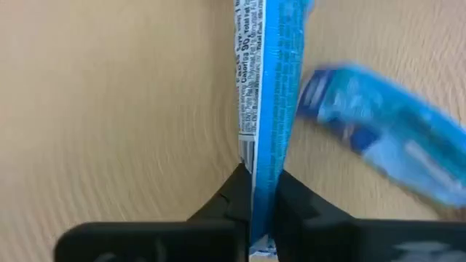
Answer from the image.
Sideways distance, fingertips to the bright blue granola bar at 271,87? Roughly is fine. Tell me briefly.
Around 2 mm to the right.
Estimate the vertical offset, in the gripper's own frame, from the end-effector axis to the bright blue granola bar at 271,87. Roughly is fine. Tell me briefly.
Around 42 mm up, I think.
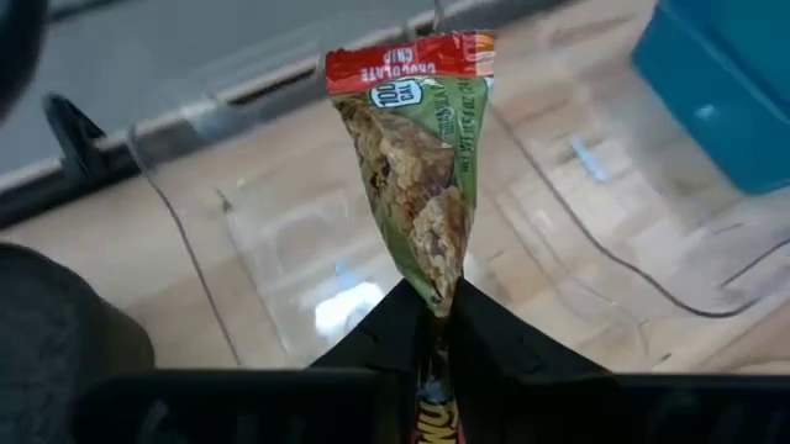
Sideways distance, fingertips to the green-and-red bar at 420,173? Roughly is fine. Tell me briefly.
Around 5 mm to the left.
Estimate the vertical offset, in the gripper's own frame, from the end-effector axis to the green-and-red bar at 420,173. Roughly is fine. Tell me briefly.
Around 36 mm up, I think.
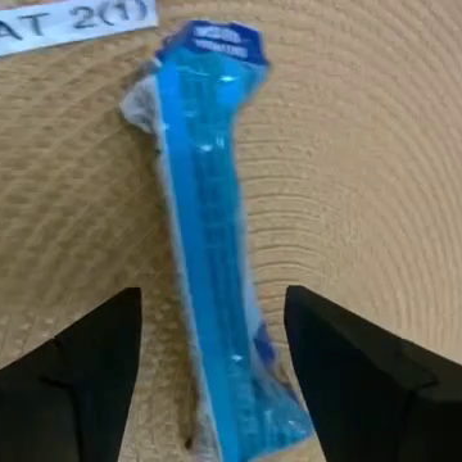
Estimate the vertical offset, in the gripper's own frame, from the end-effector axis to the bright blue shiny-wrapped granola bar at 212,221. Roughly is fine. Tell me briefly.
Around 26 mm up, I think.
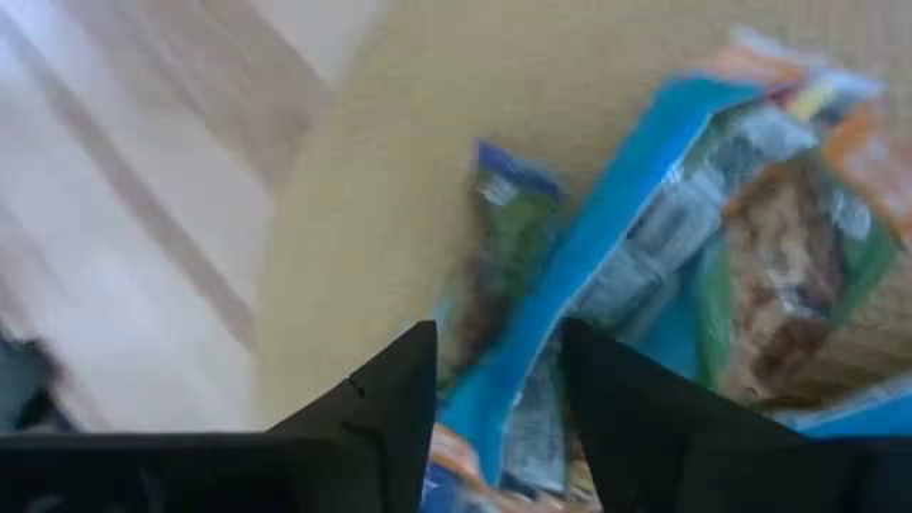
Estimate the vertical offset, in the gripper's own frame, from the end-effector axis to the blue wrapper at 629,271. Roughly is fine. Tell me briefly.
Around 18 mm up, I think.
